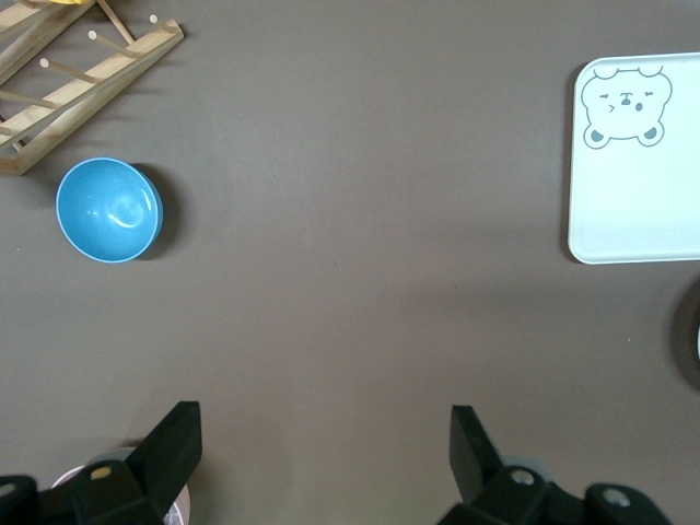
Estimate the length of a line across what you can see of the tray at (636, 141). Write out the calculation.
Actual size ≈ 26.8 cm
Edge pixels: (634, 57), (634, 261)
Apparent size = 261 − 57 = 204 px
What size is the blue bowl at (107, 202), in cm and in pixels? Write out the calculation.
Actual size ≈ 13.1 cm
Edge pixels: (73, 244), (142, 175)
Apparent size = √((142 − 73)² + (244 − 175)²) = 98 px
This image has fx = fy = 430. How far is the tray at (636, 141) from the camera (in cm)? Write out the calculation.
Depth = focal length × actual size / apparent size = 430 × 26.8 / 204 = 56.5 cm
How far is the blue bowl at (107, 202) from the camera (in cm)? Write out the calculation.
Depth = focal length × actual size / apparent size = 430 × 13.1 / 98 = 57.5 cm
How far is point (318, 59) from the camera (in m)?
0.552
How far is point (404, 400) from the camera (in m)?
0.631
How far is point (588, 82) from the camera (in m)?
0.548
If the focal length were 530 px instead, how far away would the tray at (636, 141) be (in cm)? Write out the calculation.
Depth = focal length × actual size / apparent size = 530 × 26.8 / 204 = 69.6 cm
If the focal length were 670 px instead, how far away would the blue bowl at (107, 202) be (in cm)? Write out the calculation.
Depth = focal length × actual size / apparent size = 670 × 13.1 / 98 = 89.6 cm
